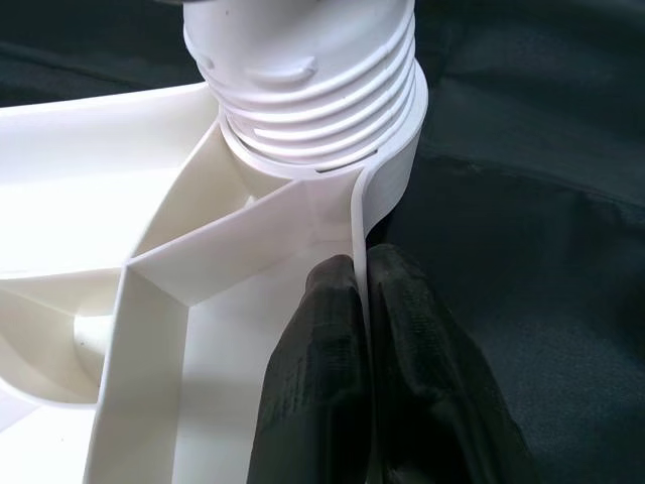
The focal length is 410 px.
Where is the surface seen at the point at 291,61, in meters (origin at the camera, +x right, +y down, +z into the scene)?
(-0.006, -0.034, 0.079)

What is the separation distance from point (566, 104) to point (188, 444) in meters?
0.17

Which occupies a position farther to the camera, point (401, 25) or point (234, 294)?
point (234, 294)

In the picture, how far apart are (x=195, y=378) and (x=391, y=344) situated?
0.10m

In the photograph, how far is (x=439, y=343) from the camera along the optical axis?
0.197 ft

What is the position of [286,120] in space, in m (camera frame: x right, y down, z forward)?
(-0.009, -0.027, 0.092)

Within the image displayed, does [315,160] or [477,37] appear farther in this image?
[477,37]

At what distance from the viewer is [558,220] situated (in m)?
0.12

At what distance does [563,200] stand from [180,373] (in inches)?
5.31

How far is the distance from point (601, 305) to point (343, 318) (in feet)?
0.28

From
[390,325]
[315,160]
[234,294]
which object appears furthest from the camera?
[234,294]

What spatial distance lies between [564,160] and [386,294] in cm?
9.8

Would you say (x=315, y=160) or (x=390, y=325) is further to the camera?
(x=315, y=160)

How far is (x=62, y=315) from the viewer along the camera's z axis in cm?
13.9

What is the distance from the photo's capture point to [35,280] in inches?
5.07

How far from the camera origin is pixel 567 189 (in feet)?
0.42

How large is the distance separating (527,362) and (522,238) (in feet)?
0.12

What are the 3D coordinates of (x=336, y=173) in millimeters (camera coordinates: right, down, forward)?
(3, -18, 110)

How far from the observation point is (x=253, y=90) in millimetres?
86

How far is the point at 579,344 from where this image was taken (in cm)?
10.9

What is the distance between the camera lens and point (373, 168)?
114 mm

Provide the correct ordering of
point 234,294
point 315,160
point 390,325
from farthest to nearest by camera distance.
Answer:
point 234,294, point 315,160, point 390,325

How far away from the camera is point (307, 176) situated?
11.2 cm
